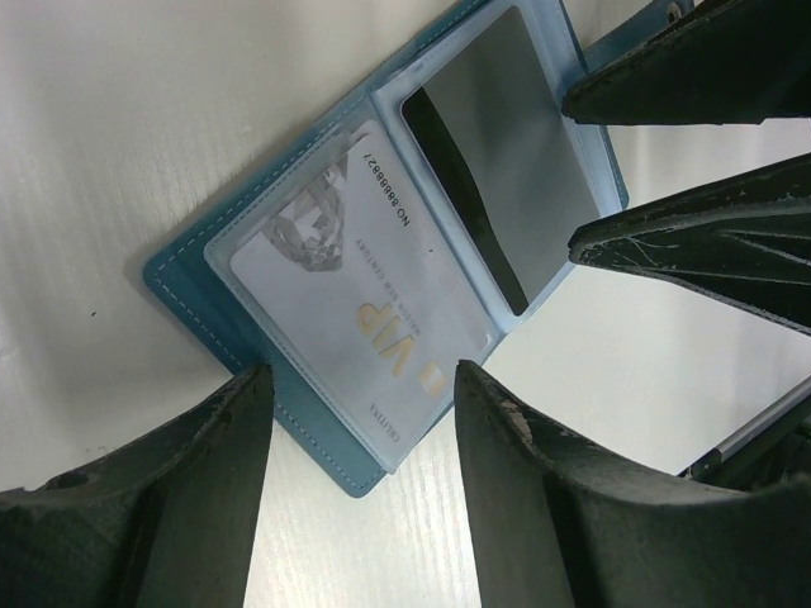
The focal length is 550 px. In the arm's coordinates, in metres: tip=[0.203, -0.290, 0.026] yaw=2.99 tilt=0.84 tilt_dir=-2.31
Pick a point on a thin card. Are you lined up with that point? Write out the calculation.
Thin card: at (346, 269)
Going straight down, the gripper lands at: (342, 363)
Error right in the image ≈ 0.001 m
Error up in the image ≈ 0.027 m
Image right, in the arm's axes = (cos(yaw), sin(yaw)) = (cos(2.99), sin(2.99)) = (-0.989, 0.151)
Image up, in the arm's axes = (-sin(yaw), cos(yaw)) = (-0.151, -0.989)
Move = error right · image right + error up · image up = 0.001 · (-0.989, 0.151) + 0.027 · (-0.151, -0.989) = (-0.005, -0.027) m
Target = tip + move = (0.203, -0.290) + (-0.005, -0.027) = (0.198, -0.317) m
Distance to move = √((-0.005)² + (-0.027)²) = 0.027 m
Lined up (within 0.02 m)? 0.027 ≥ 0.02, so no
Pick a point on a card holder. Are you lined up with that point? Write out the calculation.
Card holder: at (216, 290)
Going straight down, the gripper lands at: (342, 363)
Error right in the image ≈ -0.034 m
Error up in the image ≈ 0.024 m
Image right, in the arm's axes = (cos(yaw), sin(yaw)) = (cos(2.99), sin(2.99)) = (-0.989, 0.151)
Image up, in the arm's axes = (-sin(yaw), cos(yaw)) = (-0.151, -0.989)
Move = error right · image right + error up · image up = -0.034 · (-0.989, 0.151) + 0.024 · (-0.151, -0.989) = (0.030, -0.029) m
Target = tip + move = (0.203, -0.290) + (0.030, -0.029) = (0.233, -0.319) m
Distance to move = √(0.030² + (-0.029)²) = 0.042 m
Lined up (within 0.02 m)? 0.042 ≥ 0.02, so no
